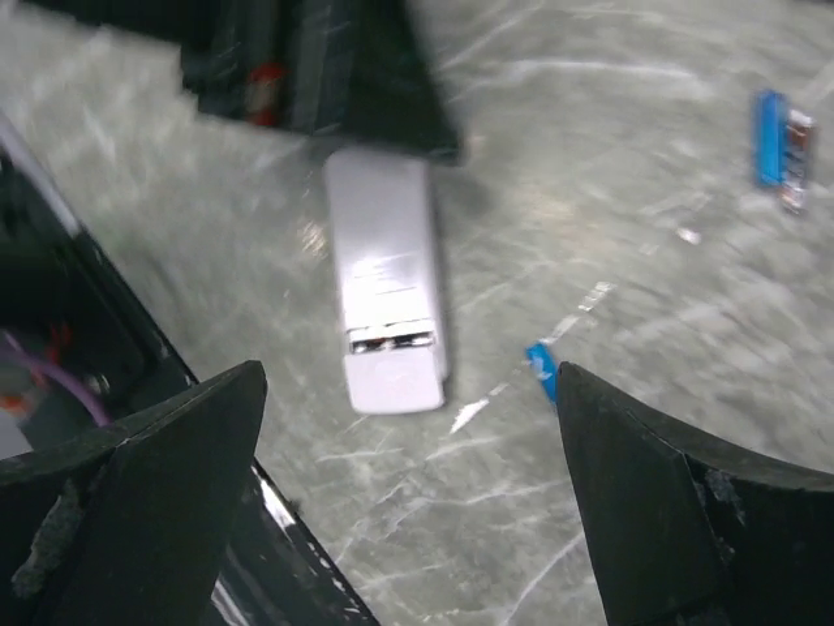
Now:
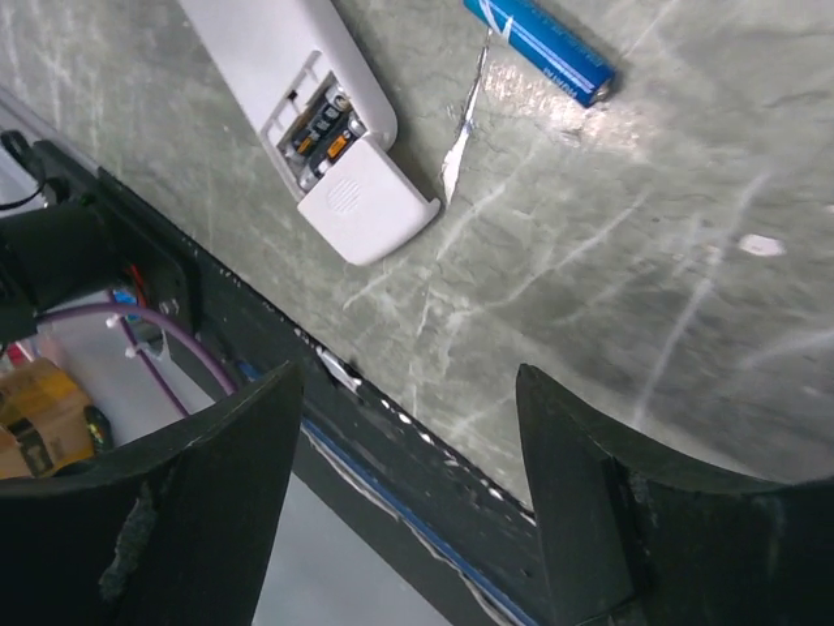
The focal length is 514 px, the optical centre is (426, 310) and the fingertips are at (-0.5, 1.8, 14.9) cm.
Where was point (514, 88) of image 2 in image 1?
[527, 395]
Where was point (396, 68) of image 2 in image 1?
[460, 346]
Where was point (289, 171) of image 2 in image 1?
[349, 342]
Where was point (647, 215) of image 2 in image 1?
[568, 487]
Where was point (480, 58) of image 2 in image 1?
[514, 371]
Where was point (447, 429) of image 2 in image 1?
[363, 581]
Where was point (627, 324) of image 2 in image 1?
[536, 541]
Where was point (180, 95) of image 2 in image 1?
[253, 249]
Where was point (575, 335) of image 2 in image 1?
[501, 538]
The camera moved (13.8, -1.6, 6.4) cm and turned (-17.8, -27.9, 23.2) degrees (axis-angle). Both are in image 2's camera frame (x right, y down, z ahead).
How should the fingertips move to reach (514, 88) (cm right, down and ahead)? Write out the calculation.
Same point in image 1: (527, 395)
Lens distortion: small
Corrected for the turn = (527, 395) rotated by (17.8, 27.9, -23.2) degrees = (839, 114)
Disparity in x = 839 - 514 = 325 px
Pixels from centre = 839 - 426 = 413 px
Depth = (focal length × move right - pixels from centre × move ahead) / disparity = (514 × 13.8 - 413 × 6.4) / 325 = (7093.2 - 2643.2) / 325 = 4450 / 325 = 13.7 cm
Right of the camera = (x - centre x) × depth / focal length = (514 - 426) × 13.7 / 514 = 2.3 cm
Down from the camera = (y - centre y) × depth / focal length = (88 - 310) × 13.7 / 514 = -5.9 cm
Offset = (right, down, depth) - fingertips = (2.3, -5.9, 13.7) - (-0.5, 1.8, 14.9) = (2.8, -7.7, -1.2) cm
Would the fingertips close on that exact spot? no
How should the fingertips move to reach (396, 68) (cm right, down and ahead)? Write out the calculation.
Same point in image 1: (460, 346)
Lens distortion: small
Corrected for the turn = (460, 346) rotated by (17.8, 27.9, -23.2) degrees = (722, 98)
Disparity in x = 722 - 396 = 326 px
Pixels from centre = 722 - 426 = 296 px
Depth = (focal length × move right - pixels from centre × move ahead) / disparity = (514 × 13.8 - 296 × 6.4) / 326 = (7093.2 - 1894.4) / 326 = 5198.8 / 326 = 15.9 cm
Right of the camera = (x - centre x) × depth / focal length = (396 - 426) × 15.9 / 514 = -0.9 cm
Down from the camera = (y - centre y) × depth / focal length = (68 - 310) × 15.9 / 514 = -7.5 cm
Offset = (right, down, depth) - fingertips = (-0.9, -7.5, 15.9) - (-0.5, 1.8, 14.9) = (-0.4, -9.3, 1.0) cm
Would the fingertips close on that exact spot? no
